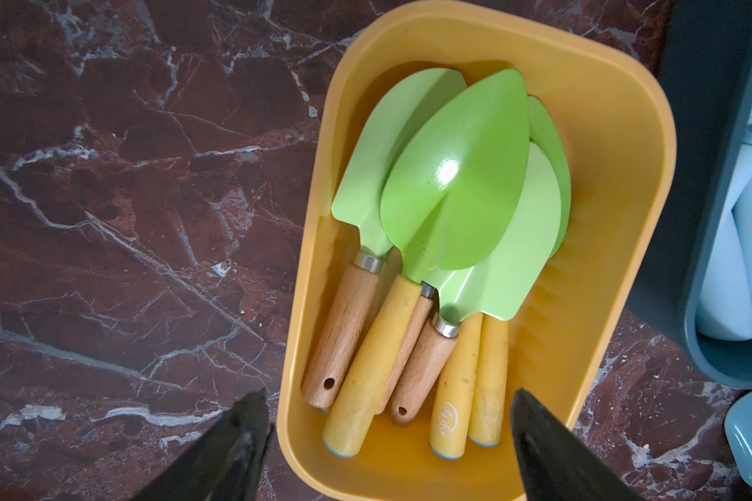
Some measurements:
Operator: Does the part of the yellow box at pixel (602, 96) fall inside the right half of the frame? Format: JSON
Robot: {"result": "yes"}
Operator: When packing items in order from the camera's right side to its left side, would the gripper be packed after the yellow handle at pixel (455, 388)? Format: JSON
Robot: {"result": "yes"}
